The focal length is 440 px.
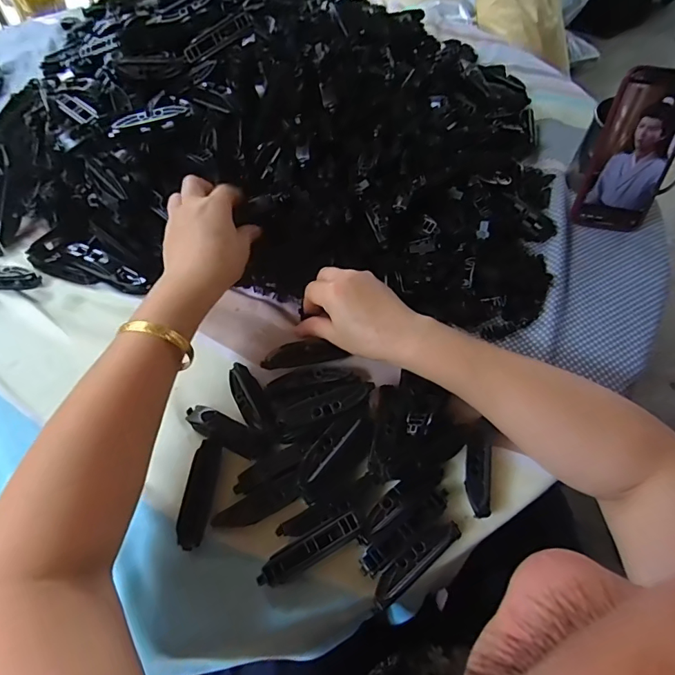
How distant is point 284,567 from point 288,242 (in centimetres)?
29.4

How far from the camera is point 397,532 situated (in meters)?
0.31

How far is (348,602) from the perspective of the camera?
1.009 feet

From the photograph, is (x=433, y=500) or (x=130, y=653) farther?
(x=433, y=500)

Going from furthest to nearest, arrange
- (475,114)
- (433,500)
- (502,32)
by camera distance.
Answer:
(502,32)
(475,114)
(433,500)

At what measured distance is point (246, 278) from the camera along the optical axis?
18.20 inches

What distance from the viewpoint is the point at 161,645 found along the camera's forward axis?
0.974 feet

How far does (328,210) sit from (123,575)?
0.35m

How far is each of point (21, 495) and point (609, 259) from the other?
0.55 meters

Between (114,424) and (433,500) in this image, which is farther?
(433,500)

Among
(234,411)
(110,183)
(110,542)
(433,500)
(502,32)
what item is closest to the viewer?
(110,542)

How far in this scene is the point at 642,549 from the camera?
298 mm

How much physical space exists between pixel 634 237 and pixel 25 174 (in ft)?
2.30

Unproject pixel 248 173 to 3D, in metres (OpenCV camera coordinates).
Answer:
(-0.092, -0.171, 0.455)

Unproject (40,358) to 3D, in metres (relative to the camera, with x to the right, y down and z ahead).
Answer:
(-0.276, 0.019, 0.416)

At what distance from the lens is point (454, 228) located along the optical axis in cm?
45.3

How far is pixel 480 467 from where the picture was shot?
1.112 ft

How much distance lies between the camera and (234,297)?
44.5 cm

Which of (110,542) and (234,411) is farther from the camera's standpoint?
(234,411)

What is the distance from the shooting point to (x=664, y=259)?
0.47 m

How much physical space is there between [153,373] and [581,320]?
39.0 cm

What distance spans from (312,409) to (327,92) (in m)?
0.33

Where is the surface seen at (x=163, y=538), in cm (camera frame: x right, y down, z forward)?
(-12.8, 14.8, 32.9)
